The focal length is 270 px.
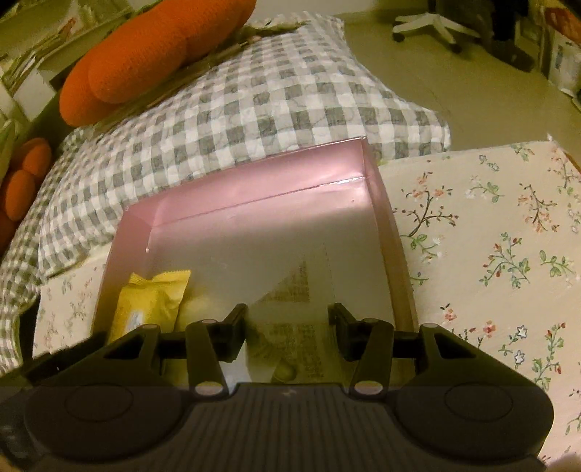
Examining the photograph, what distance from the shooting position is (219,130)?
238 millimetres

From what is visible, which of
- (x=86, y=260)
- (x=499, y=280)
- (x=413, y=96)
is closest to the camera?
(x=499, y=280)

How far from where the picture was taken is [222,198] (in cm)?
25.5

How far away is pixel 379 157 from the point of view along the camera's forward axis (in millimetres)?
234

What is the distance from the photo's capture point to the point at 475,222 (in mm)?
181

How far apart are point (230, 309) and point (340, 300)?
0.287 feet

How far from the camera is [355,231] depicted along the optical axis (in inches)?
8.22

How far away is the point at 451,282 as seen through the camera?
16.6 centimetres

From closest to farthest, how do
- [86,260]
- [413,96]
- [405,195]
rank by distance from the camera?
1. [405,195]
2. [86,260]
3. [413,96]

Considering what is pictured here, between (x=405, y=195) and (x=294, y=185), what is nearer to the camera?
(x=405, y=195)

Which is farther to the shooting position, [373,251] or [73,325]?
[73,325]

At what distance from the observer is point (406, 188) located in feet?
0.704

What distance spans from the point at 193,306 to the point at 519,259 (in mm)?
274

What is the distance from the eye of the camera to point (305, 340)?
11.8 cm

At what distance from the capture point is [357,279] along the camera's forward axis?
189 millimetres

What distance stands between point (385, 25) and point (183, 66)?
5.853 feet

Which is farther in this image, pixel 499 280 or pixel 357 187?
pixel 357 187

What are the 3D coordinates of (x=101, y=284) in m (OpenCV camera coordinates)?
(-0.178, 0.036, 0.211)

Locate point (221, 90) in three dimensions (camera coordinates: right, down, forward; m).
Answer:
(-0.074, -0.174, 0.257)

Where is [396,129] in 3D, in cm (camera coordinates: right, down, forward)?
(10.2, -11.1, 22.3)

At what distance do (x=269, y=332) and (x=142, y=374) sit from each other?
69 millimetres

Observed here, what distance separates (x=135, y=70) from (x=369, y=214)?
0.315 metres

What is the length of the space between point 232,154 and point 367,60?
119.2 cm
